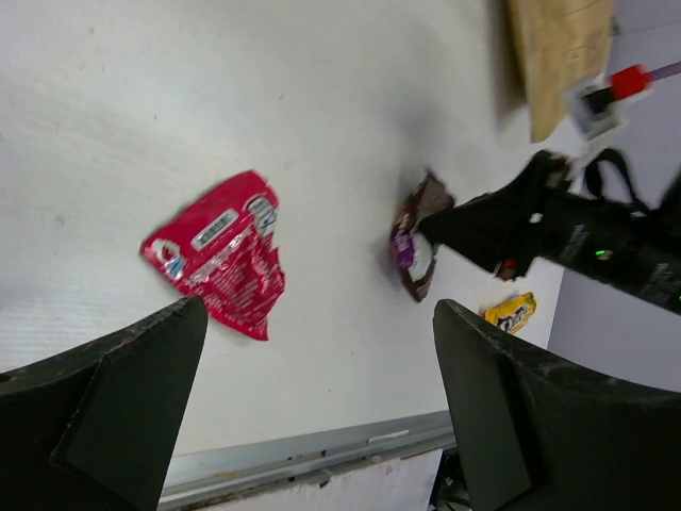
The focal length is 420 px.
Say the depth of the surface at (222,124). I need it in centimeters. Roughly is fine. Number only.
25
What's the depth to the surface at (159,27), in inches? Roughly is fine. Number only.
9
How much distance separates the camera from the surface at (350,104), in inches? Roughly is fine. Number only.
13
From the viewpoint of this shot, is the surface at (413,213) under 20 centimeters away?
No
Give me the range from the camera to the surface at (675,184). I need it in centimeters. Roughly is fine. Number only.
26
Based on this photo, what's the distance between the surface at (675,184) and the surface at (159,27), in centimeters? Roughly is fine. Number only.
32
